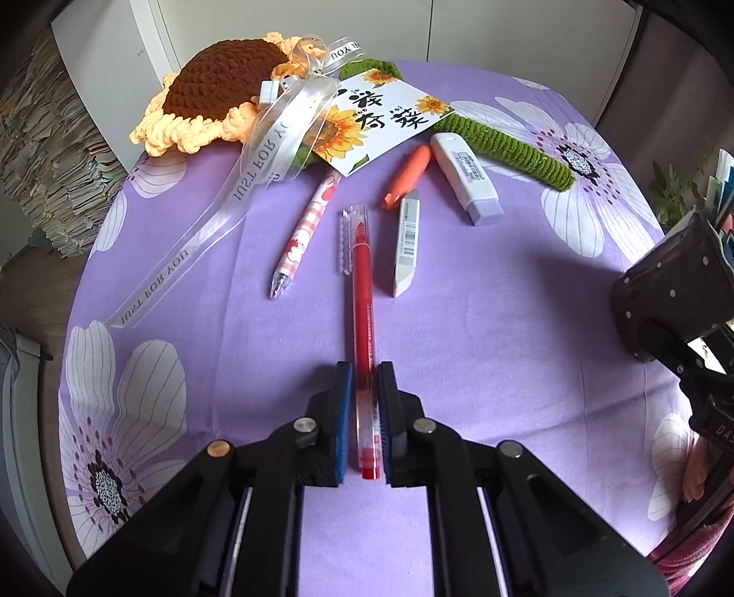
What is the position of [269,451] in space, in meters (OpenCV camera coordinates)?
(-0.027, 0.041, 0.066)

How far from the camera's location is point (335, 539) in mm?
93

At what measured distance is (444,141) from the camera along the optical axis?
0.544ft

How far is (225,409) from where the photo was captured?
117 millimetres

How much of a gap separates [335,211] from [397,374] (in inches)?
3.98

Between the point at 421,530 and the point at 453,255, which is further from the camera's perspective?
the point at 453,255

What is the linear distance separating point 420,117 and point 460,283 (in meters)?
0.122

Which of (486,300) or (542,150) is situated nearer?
(486,300)

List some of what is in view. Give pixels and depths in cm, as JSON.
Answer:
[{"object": "narrow white eraser", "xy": [405, 243], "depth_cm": 13.7}, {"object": "white correction tape", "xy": [466, 177], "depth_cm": 15.6}, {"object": "orange pen", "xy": [408, 177], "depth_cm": 16.2}, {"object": "table", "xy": [482, 321], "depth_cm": 13.5}, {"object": "pink checked pen", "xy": [304, 234], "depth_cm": 14.8}, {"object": "crocheted sunflower", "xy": [215, 92], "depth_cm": 15.7}]

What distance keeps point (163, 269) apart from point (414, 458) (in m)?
0.182

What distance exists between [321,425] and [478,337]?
8.8cm

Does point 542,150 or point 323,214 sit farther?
point 542,150

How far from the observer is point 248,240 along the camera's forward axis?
0.156m

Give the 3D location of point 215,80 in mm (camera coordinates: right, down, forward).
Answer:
(-125, -180, 151)

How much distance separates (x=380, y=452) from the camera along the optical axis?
11.0 centimetres

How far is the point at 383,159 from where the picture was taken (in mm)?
182

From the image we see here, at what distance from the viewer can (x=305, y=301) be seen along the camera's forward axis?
0.140 metres

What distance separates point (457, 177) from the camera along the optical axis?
0.518 feet
